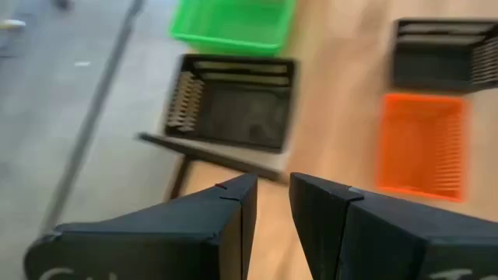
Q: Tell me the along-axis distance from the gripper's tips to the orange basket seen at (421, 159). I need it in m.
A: 0.290 m.
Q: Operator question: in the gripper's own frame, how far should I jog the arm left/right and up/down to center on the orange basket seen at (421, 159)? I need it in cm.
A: 27.5 cm to the right, then 11.3 cm down.
